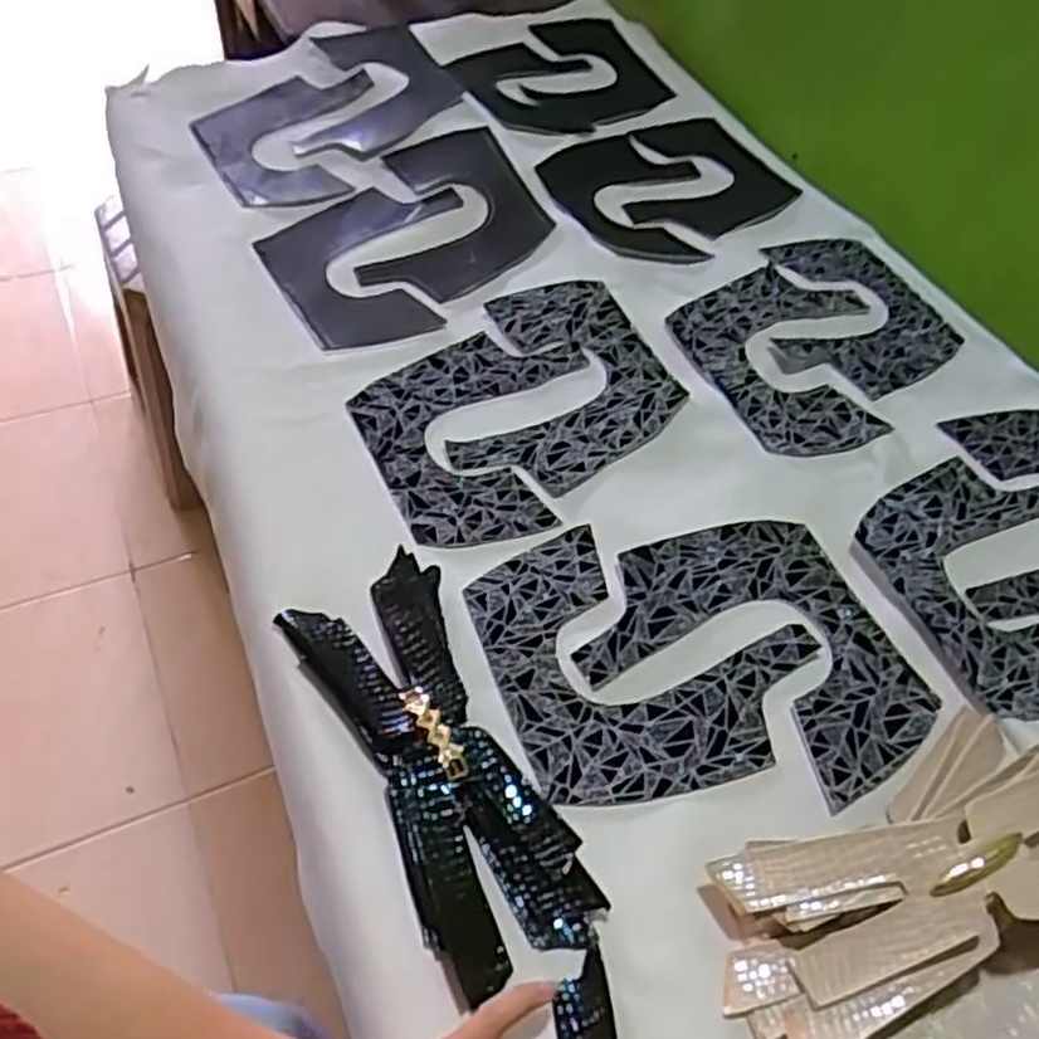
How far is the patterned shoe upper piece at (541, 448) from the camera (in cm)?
66.0
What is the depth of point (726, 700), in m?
0.533
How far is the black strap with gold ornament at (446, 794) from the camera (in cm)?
48.8
